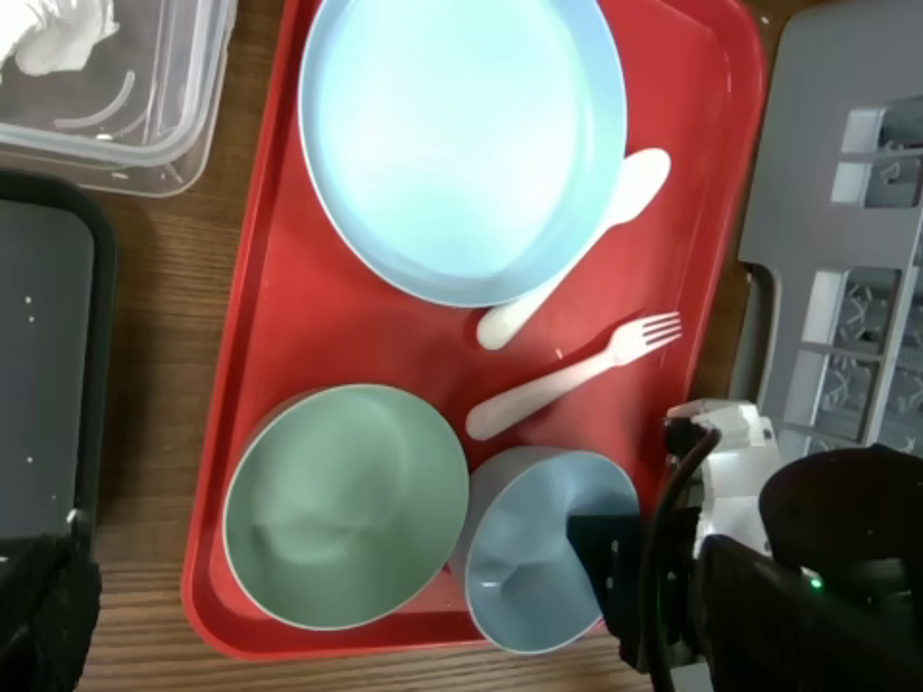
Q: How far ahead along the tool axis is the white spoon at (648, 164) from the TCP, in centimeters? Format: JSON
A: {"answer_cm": 29.7}
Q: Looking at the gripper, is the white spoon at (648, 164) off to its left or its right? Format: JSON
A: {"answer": "right"}
